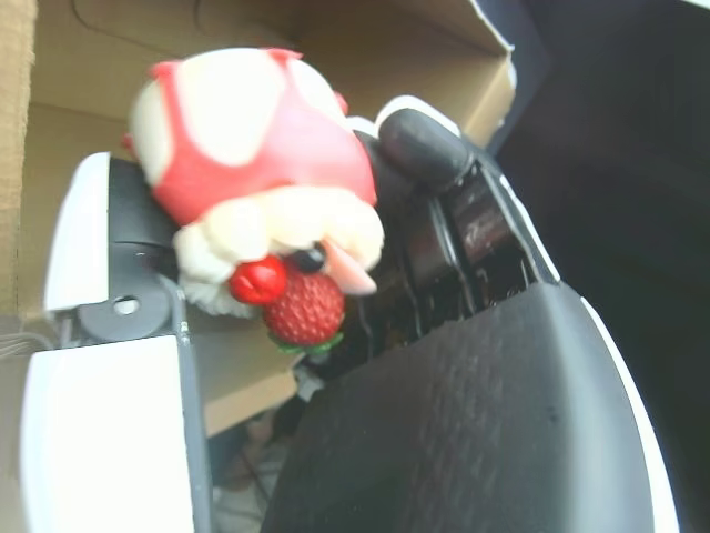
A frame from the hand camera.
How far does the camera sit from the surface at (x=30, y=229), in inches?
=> Approx. 9.1 inches.
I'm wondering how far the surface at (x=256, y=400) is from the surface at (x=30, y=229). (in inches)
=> Approx. 7.5 inches.
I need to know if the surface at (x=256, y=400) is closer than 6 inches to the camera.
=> No.
